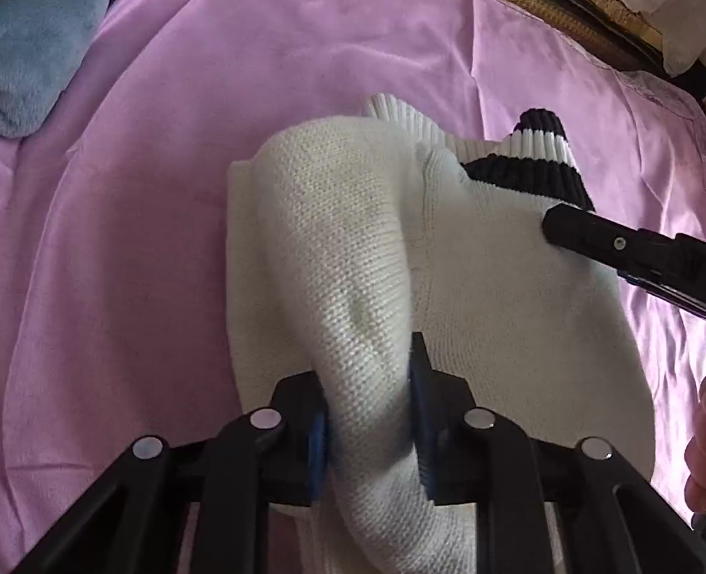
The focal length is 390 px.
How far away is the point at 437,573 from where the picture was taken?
0.283 ft

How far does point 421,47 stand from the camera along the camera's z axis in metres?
0.274

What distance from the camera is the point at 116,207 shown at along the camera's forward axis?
15.0 cm

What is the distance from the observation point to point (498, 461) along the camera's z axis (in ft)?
0.213

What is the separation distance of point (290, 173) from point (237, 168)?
0.049m

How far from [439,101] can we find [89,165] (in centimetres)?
23.8

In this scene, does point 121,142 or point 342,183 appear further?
point 121,142

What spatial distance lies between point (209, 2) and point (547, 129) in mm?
260

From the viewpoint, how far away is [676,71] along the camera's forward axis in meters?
0.503

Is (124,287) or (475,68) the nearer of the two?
(124,287)

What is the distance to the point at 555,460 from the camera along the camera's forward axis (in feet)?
0.225

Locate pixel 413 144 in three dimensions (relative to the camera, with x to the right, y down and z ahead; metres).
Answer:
(0.026, -0.062, 0.160)

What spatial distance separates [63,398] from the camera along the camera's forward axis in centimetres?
11.5

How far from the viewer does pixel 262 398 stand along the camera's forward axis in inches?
5.35

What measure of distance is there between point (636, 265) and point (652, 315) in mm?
208

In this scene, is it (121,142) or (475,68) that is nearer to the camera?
(121,142)

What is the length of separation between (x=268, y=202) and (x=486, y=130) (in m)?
0.211

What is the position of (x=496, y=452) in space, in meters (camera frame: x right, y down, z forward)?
(0.028, 0.033, 0.067)

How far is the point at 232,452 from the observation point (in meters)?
0.070

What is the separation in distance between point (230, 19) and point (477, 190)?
0.715 feet

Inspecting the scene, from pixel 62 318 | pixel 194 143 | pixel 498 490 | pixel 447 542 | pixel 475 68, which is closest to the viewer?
pixel 498 490

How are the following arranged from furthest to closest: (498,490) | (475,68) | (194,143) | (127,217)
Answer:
(475,68)
(194,143)
(127,217)
(498,490)

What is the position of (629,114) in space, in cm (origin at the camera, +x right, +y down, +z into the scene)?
(35.9, -21.6, 36.7)
